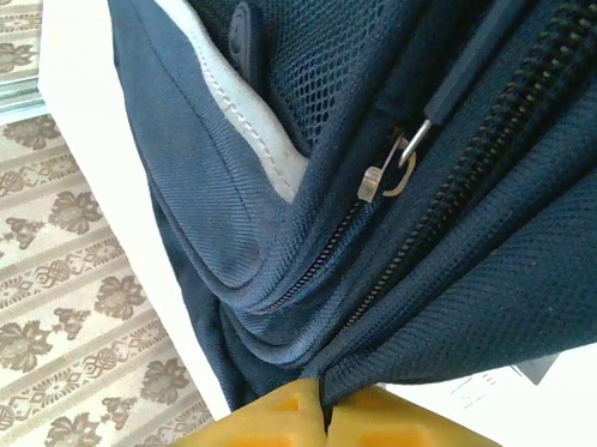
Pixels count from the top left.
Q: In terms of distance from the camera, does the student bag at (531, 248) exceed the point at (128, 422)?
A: nope
